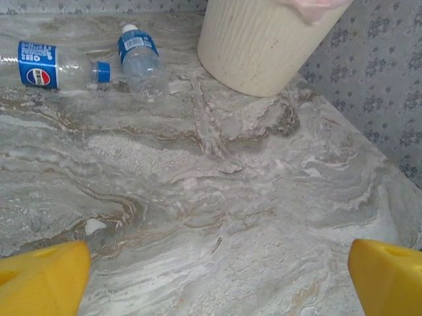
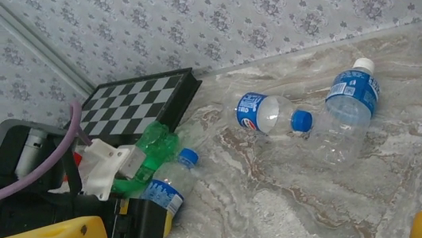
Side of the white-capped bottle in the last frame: right.
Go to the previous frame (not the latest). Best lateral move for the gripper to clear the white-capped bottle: right.
